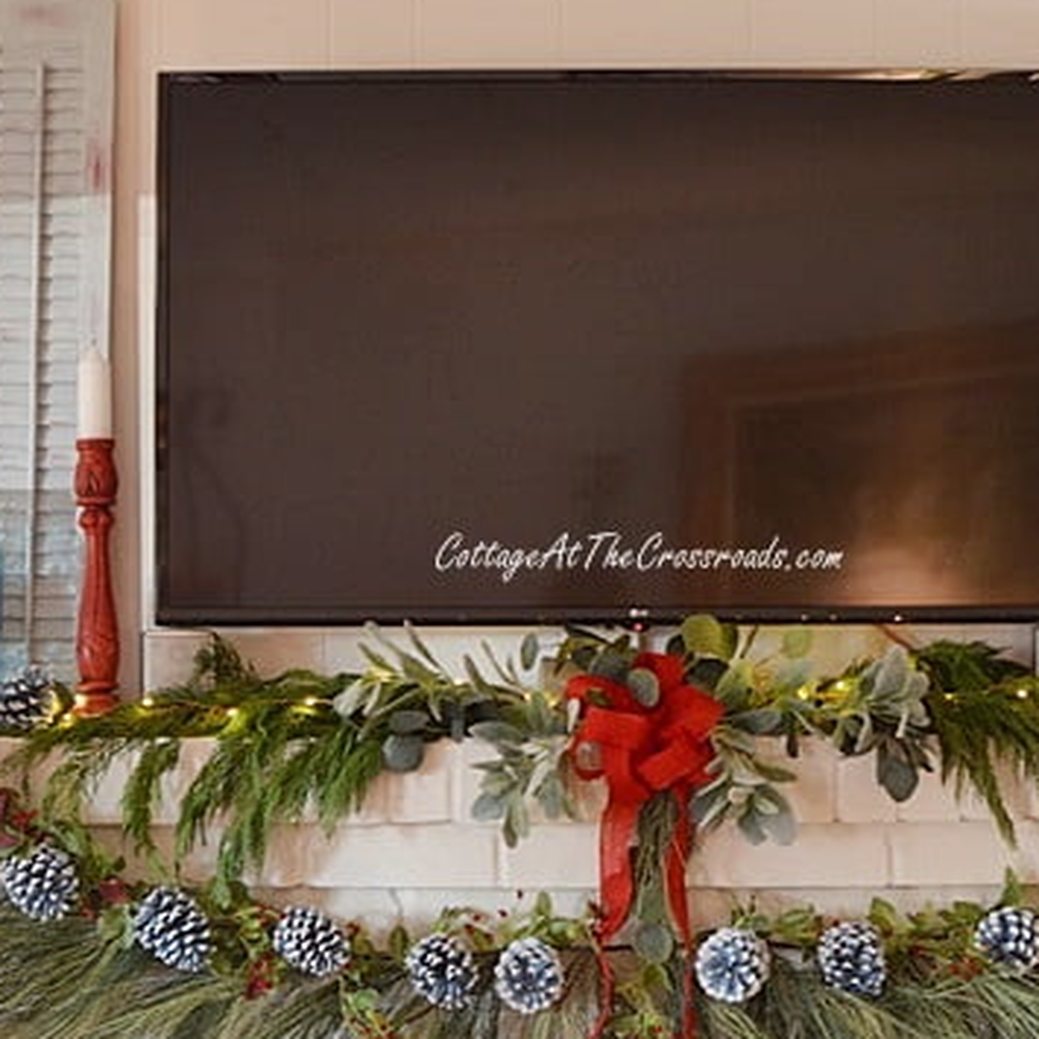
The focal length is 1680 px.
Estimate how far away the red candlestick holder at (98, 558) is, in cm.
182.3
